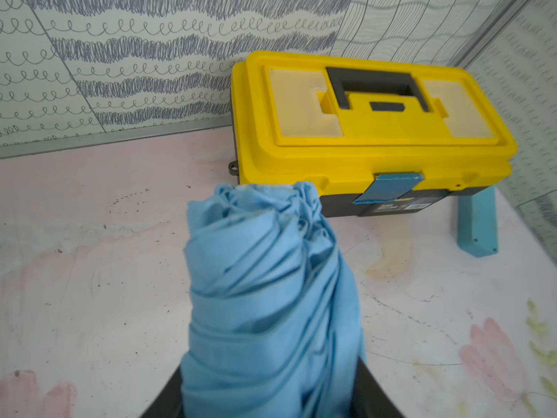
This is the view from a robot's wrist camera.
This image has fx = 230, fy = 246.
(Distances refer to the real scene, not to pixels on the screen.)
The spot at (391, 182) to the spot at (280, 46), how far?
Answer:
11.2 inches
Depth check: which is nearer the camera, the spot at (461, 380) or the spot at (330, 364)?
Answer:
the spot at (330, 364)
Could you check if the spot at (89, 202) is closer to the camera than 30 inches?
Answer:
yes
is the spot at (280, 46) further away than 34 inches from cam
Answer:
no
